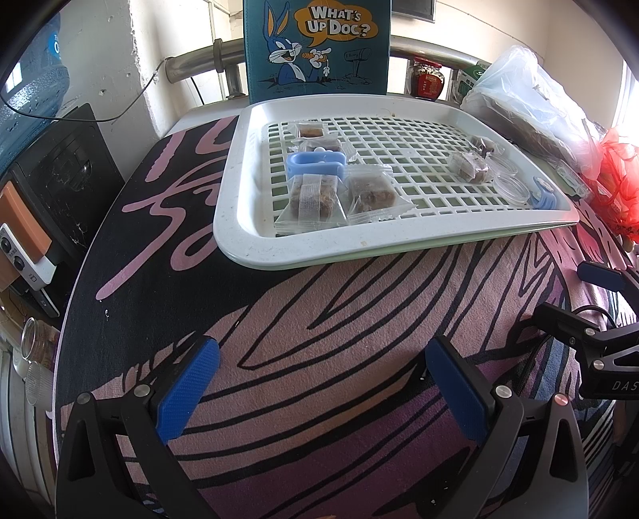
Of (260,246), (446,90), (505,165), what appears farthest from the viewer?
(446,90)

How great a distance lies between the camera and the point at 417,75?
0.380 metres

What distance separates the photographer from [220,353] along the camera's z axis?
4.34 inches

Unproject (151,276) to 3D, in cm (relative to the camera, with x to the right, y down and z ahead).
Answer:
(-11.4, 0.5, 13.7)

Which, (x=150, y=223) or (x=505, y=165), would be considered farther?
(x=505, y=165)

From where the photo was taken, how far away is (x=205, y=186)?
19.3 cm

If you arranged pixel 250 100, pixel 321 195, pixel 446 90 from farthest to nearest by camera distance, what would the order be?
pixel 446 90
pixel 250 100
pixel 321 195

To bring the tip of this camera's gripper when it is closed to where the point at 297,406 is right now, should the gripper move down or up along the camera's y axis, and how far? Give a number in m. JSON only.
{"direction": "down", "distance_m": 0.027}

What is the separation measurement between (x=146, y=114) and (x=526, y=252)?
548 mm

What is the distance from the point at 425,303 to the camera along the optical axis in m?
0.127

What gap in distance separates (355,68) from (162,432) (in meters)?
0.509

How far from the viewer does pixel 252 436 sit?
87 mm

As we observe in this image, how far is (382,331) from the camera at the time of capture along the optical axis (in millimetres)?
118

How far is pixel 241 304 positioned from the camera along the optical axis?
127 millimetres

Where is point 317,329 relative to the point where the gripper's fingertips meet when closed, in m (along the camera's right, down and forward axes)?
(-0.002, -0.004, -0.011)

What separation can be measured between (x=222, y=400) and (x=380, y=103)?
0.346 metres

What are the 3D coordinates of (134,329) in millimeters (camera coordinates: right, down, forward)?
(-113, 37, 114)

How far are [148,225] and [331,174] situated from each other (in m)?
0.154

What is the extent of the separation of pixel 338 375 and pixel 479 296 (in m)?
0.098

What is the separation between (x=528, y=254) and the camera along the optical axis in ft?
0.489

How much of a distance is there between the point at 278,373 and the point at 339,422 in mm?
36

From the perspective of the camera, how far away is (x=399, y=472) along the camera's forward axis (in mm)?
75

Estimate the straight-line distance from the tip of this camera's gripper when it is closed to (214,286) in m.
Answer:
0.066

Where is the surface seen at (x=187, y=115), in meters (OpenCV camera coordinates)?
(-0.269, -0.308, 0.370)

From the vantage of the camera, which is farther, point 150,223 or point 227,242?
point 150,223

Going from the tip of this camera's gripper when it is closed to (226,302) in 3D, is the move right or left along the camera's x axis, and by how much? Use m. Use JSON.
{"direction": "left", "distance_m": 0.052}

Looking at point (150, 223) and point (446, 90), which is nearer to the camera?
point (150, 223)
